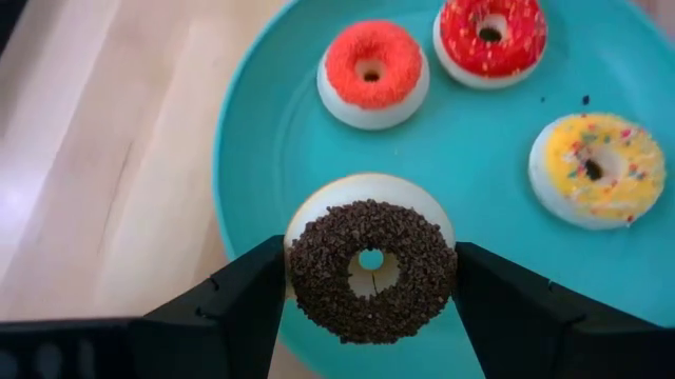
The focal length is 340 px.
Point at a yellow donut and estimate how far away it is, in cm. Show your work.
Pixel: (603, 166)
Edges: (598, 114), (598, 227)
Apparent size = 227 − 114 = 113 px
Actual size ≈ 4.6 cm
Depth = focal length × actual size ÷ apparent size = 340 × 4.6 ÷ 113 = 13.8 cm
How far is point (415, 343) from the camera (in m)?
0.138
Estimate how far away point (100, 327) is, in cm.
3.4
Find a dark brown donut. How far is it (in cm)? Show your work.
Pixel: (366, 225)
Edges: (290, 271), (456, 271)
Apparent size = 456 − 290 = 166 px
Actual size ≈ 4.4 cm
Depth = focal length × actual size ÷ apparent size = 340 × 4.4 ÷ 166 = 9.0 cm
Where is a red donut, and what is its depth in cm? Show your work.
Pixel: (493, 30)
Edges: (440, 39), (545, 39)
Apparent size = 545 − 440 = 105 px
Actual size ≈ 4.5 cm
Depth = focal length × actual size ÷ apparent size = 340 × 4.5 ÷ 105 = 14.6 cm
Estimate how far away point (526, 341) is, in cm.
6.7
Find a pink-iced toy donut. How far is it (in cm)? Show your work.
Pixel: (373, 66)
Edges: (334, 115), (411, 38)
Apparent size = √((411 − 334)² + (115 − 38)²) = 109 px
Actual size ≈ 4.7 cm
Depth = focal length × actual size ÷ apparent size = 340 × 4.7 ÷ 109 = 14.7 cm
